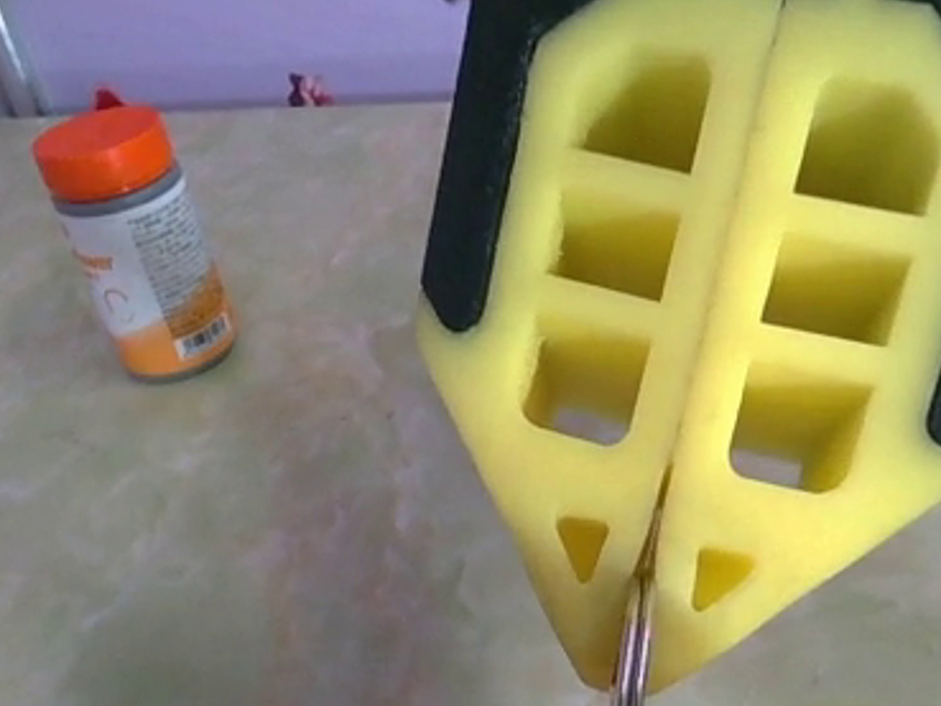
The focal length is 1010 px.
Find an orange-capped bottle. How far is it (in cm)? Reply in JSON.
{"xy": [105, 164], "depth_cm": 38.6}
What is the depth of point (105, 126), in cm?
40.3
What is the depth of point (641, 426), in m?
0.09
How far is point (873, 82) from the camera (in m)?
0.08
